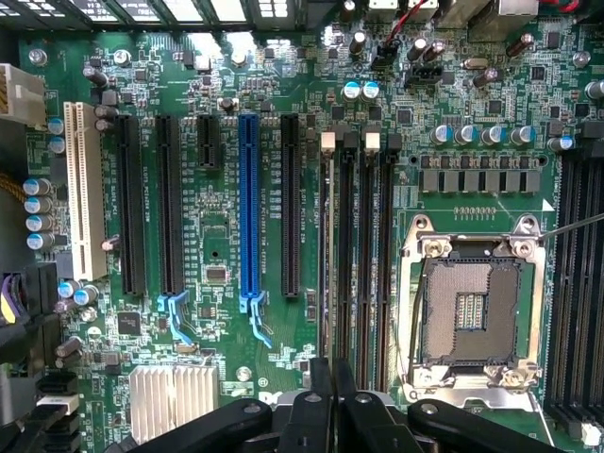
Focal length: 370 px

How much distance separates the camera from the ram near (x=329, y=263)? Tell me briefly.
Its depth is about 193 mm.
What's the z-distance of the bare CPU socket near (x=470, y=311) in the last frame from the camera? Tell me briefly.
Maybe 198 mm.
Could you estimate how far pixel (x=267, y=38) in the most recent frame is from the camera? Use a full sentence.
The camera is 185 mm from pixel (x=267, y=38) in the most recent frame.
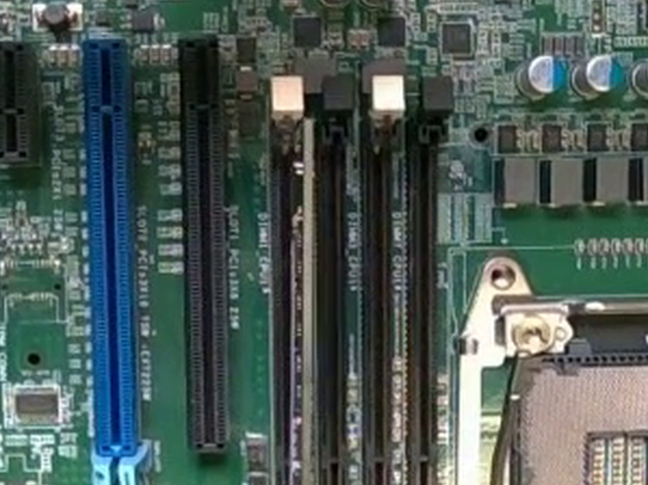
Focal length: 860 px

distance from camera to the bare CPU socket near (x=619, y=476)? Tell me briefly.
About 205 mm.
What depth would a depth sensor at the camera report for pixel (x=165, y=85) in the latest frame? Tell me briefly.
I'd estimate 191 mm.
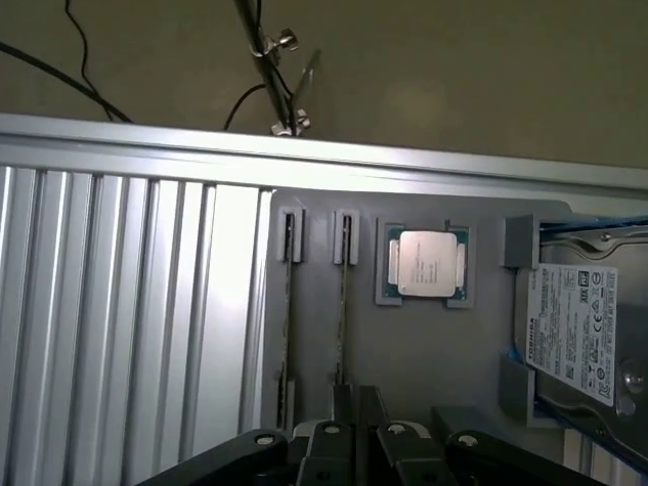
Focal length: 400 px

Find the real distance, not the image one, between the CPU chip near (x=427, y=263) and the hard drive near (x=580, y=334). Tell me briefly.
I get 93 mm.
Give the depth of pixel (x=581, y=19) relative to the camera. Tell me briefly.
Approximately 1183 mm.
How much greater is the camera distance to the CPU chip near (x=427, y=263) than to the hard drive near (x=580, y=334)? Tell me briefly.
Looks like 63 mm.
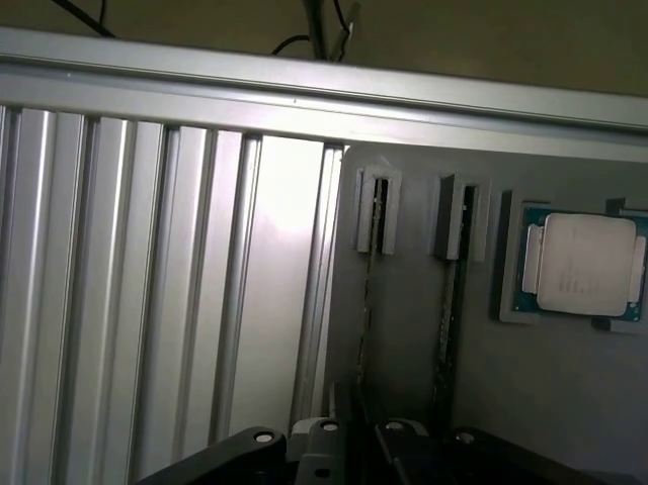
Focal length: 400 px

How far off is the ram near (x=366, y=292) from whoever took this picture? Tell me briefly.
That's 180 mm.
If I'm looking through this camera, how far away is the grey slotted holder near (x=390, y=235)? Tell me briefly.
Looks like 161 mm.
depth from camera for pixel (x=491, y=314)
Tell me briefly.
Around 180 mm.
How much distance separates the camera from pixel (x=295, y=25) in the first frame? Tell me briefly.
About 180 mm from the camera.
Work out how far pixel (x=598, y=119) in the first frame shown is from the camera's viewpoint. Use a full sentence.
The camera is 189 mm from pixel (x=598, y=119) in the first frame shown.
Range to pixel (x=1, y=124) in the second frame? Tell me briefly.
It's 180 mm away.
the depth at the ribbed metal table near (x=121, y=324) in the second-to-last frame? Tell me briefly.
Close to 283 mm.
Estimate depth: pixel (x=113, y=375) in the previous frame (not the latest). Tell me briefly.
281 mm from the camera.
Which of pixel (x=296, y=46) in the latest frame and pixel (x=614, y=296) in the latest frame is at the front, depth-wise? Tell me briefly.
Looks like pixel (x=614, y=296) in the latest frame.
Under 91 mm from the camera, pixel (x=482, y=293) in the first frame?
nope
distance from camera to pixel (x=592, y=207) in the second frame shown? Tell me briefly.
Looks like 203 mm.
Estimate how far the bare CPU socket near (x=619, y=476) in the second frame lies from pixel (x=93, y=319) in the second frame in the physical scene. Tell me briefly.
Roughly 127 mm.
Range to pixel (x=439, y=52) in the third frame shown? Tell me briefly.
Its depth is about 1170 mm.
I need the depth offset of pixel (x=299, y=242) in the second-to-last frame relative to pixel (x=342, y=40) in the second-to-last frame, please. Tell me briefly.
That's about -917 mm.
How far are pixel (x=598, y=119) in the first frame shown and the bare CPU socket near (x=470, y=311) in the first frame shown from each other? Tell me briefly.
That's roughly 119 mm.
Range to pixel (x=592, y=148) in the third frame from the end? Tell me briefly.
203 mm, roughly.
